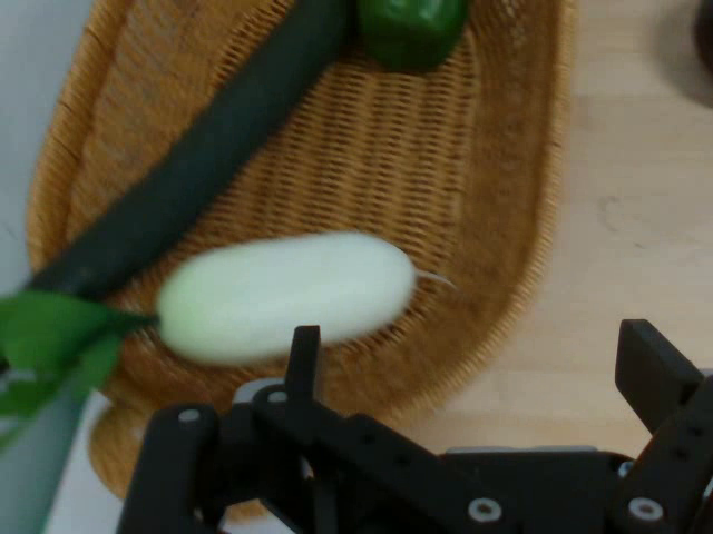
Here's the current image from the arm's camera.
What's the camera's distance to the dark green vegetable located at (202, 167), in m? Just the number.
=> 0.361
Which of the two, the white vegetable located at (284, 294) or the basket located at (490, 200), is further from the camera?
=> basket
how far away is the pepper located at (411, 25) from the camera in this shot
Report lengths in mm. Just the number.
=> 383
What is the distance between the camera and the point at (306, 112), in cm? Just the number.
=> 43.0
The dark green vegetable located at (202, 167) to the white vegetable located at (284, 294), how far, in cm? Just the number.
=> 8.9
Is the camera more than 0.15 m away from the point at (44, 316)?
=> yes
